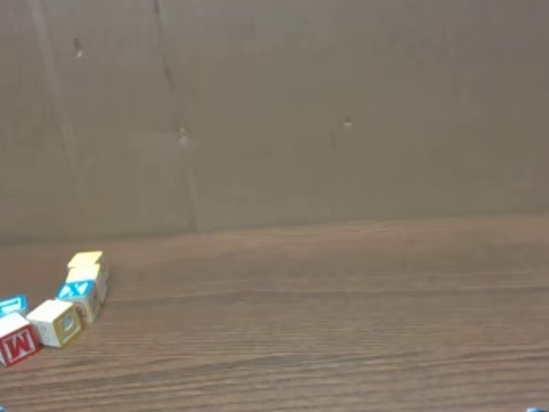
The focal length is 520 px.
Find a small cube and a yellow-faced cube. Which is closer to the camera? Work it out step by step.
Small cube: at (53, 318), depth ≈ 44.6 cm
Yellow-faced cube: at (93, 273), depth ≈ 51.2 cm
Compare the depths: 44.6 < 51.2
Answer: small cube
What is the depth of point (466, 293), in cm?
45.8
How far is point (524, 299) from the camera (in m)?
0.44
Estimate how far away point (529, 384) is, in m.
0.35
